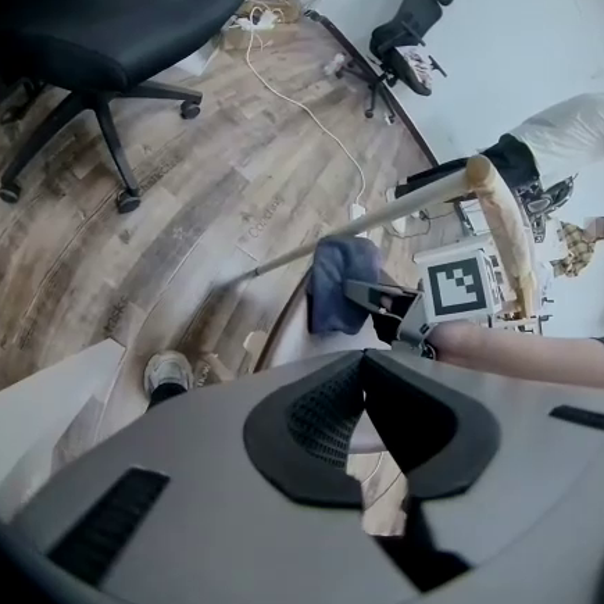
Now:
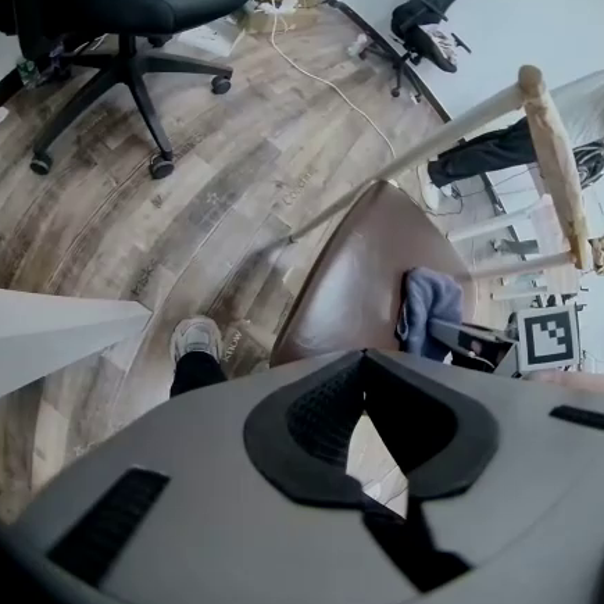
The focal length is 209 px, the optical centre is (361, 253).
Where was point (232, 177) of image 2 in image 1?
[198, 209]
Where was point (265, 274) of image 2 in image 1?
[232, 307]
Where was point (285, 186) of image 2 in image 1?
[251, 218]
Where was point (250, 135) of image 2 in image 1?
[218, 164]
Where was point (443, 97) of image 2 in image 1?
[416, 119]
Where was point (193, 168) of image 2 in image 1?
[160, 201]
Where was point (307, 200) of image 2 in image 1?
[274, 231]
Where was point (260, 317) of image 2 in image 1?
[227, 349]
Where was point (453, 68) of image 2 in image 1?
[427, 92]
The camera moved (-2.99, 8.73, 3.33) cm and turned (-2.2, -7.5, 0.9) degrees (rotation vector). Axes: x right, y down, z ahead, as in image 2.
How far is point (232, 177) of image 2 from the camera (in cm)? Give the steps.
Same point in image 1: (198, 209)
Lens distortion: too large to triangulate
Depth ≈ 56.0 cm
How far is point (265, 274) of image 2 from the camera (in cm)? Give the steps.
Same point in image 1: (232, 307)
Lens distortion: too large to triangulate
Depth ≈ 57.9 cm
